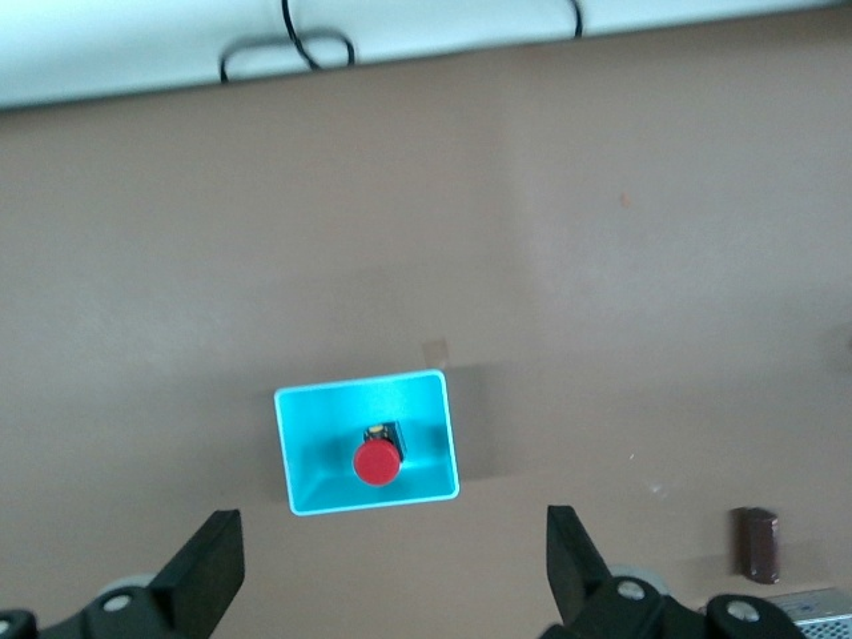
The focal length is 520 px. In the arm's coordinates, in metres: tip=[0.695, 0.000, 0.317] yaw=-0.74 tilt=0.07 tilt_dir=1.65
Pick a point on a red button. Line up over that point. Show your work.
Red button: pixel (377, 462)
Going straight down, the gripper lands at: (436, 374)
Offset right in the picture ≈ -0.047 m
Offset up in the picture ≈ -0.062 m
Picture right, in the arm's axes = (cos(yaw), sin(yaw)) = (cos(-0.74), sin(-0.74)) = (0.738, -0.674)
Picture up, in the arm's axes = (-sin(yaw), cos(yaw)) = (0.674, 0.738)
Move = offset right × picture right + offset up × picture up = -0.047 × (0.738, -0.674) + (-0.062) × (0.674, 0.738) = (-0.076, -0.014) m
Target = tip + move = (0.695, 0.000) + (-0.076, -0.014) = (0.619, -0.014) m
Length of the move = √((-0.076)² + (-0.014)²) = 0.077 m
Lined up before the move (within 0.02 m)? 0.077 ≥ 0.02, so no
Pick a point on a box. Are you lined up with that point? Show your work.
Box: pixel (310, 451)
Going straight down, the gripper lands at: (436, 374)
Offset right in the picture ≈ -0.120 m
Offset up in the picture ≈ -0.070 m
Picture right, in the arm's axes = (cos(yaw), sin(yaw)) = (cos(-0.74), sin(-0.74)) = (0.738, -0.674)
Picture up, in the arm's axes = (-sin(yaw), cos(yaw)) = (0.674, 0.738)
Move = offset right × picture right + offset up × picture up = -0.120 × (0.738, -0.674) + (-0.070) × (0.674, 0.738) = (-0.136, 0.029) m
Target = tip + move = (0.695, 0.000) + (-0.136, 0.029) = (0.559, 0.029) m
Length of the move = √((-0.136)² + 0.029²) = 0.139 m
Lined up (within 0.02 m)? 0.139 ≥ 0.02, so no
